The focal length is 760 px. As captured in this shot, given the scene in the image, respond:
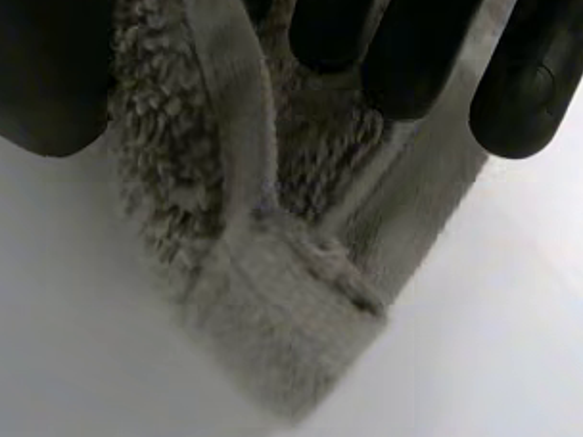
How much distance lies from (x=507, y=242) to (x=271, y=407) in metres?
0.079

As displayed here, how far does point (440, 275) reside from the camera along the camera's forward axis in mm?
175

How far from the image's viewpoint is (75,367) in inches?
5.26

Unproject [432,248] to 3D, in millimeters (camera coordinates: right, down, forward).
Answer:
(33, 7, 177)

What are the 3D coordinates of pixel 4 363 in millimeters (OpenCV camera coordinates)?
(-48, 24, 129)

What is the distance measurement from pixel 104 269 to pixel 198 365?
2.5 centimetres

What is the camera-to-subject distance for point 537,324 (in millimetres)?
184

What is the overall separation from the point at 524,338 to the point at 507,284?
13 mm

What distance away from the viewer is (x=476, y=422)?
0.164 m

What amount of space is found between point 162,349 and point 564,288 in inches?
4.20

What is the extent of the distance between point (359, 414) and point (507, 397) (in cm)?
3.8

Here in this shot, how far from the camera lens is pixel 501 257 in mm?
187

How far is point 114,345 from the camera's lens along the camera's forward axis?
13.7 centimetres

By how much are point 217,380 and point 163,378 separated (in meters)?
0.010

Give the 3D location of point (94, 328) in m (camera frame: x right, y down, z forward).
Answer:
(-0.035, 0.020, 0.137)

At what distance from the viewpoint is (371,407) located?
6.07 inches

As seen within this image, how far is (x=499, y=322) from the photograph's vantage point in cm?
17.8

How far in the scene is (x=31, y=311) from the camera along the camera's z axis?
134 mm
